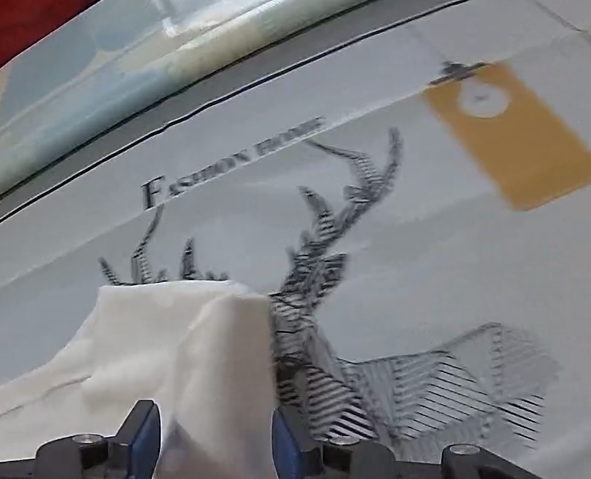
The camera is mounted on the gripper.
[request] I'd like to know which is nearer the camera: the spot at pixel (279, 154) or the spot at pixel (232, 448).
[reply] the spot at pixel (232, 448)
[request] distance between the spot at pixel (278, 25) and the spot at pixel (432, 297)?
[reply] 0.276 m
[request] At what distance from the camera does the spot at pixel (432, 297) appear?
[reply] 0.222 m
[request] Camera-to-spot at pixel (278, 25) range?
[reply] 0.408 m
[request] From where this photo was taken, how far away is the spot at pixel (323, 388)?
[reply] 0.213 m
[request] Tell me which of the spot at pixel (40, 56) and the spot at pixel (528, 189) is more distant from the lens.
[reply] the spot at pixel (40, 56)
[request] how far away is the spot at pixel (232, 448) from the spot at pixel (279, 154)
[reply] 0.205 m
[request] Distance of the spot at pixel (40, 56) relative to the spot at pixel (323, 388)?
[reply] 0.519 m
